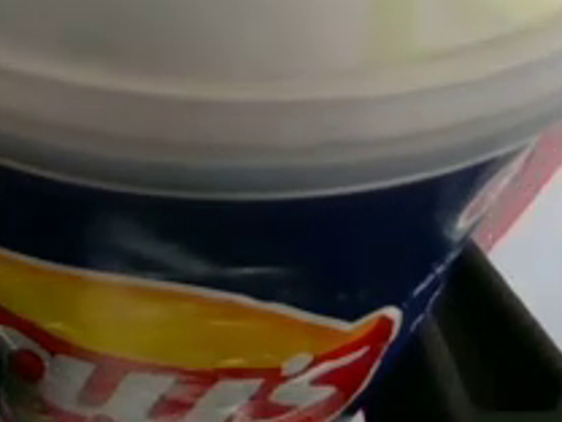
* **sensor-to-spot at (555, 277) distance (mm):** 414
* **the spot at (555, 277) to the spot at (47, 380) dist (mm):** 363
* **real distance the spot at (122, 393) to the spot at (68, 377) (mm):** 5
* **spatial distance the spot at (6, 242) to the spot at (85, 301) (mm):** 7
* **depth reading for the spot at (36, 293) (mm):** 63
